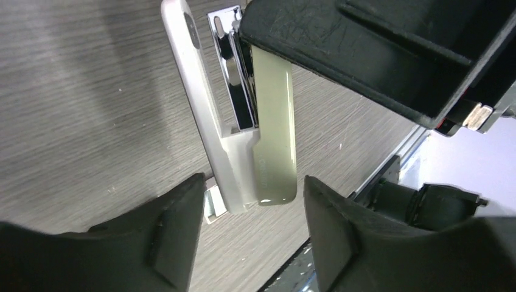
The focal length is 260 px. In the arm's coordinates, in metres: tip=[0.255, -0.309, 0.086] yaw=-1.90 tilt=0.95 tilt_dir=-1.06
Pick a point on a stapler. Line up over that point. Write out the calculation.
Stapler: at (240, 121)
Spot straight below the gripper: (189, 155)
Gap right in the image ≈ -0.020 m (as if seen from straight overhead; perspective puts the point's pixel right of the landing spot)
Gap up in the image ≈ 0.036 m
Image right, in the arm's axes = (cos(yaw), sin(yaw)) = (cos(-1.90), sin(-1.90)) = (-0.323, -0.946)
Image up, in the arm's axes = (-sin(yaw), cos(yaw)) = (0.946, -0.323)
Move = gap right * image right + gap up * image up = -0.020 * (-0.323, -0.946) + 0.036 * (0.946, -0.323) = (0.041, 0.007) m
Goal = tip + move = (0.255, -0.309) + (0.041, 0.007) = (0.296, -0.302) m
Distance to move = sqrt(0.041^2 + 0.007^2) = 0.042 m
Lined up to begin with (within 0.02 m)? 0.042 >= 0.02, so no
